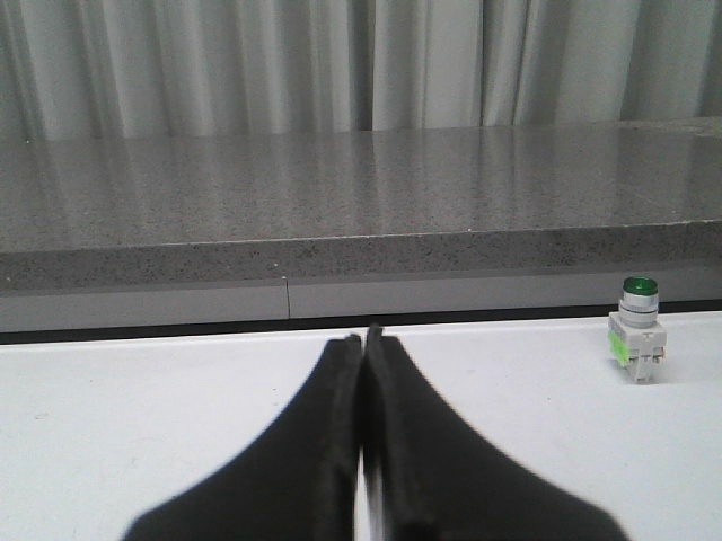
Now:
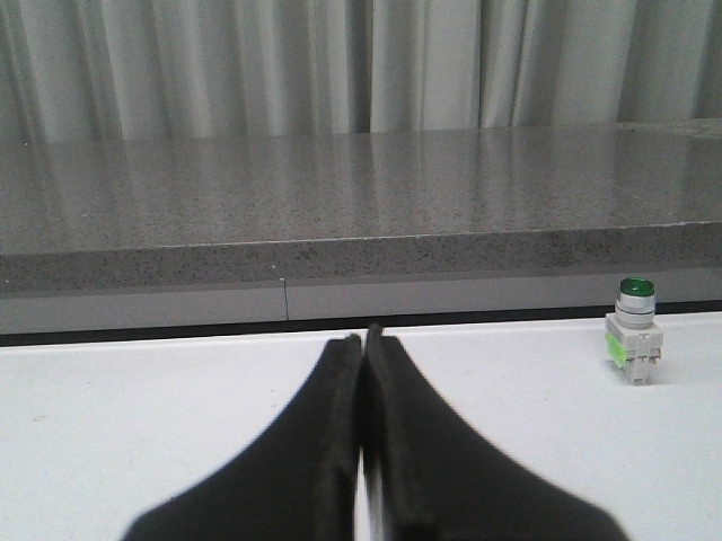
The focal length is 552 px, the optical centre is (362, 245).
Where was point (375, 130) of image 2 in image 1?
[376, 128]
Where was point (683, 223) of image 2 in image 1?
[686, 222]
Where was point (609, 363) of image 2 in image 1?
[612, 362]
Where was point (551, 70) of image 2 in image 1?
[553, 69]
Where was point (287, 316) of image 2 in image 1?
[288, 314]
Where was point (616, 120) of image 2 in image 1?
[619, 118]
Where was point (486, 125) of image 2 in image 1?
[488, 123]
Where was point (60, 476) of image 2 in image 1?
[61, 474]
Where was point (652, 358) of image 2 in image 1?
[655, 358]
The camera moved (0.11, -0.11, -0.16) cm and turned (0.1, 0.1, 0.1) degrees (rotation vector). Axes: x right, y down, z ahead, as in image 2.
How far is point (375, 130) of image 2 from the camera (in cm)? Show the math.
Match in image 1: (376, 128)
Lens distortion: small
Corrected for the turn = (376, 128) rotated by (-0.1, -0.1, -0.1) degrees = (375, 129)
Shift in y = 129 - 130 = -1 px, too small to triangulate
Depth ≈ 111.1 cm
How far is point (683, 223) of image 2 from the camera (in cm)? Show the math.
Match in image 1: (686, 222)
Lens distortion: small
Corrected for the turn = (686, 222) rotated by (-0.1, -0.1, -0.1) degrees = (685, 222)
Shift in x = 685 - 683 = 2 px, too small to triangulate
Depth ≈ 51.1 cm
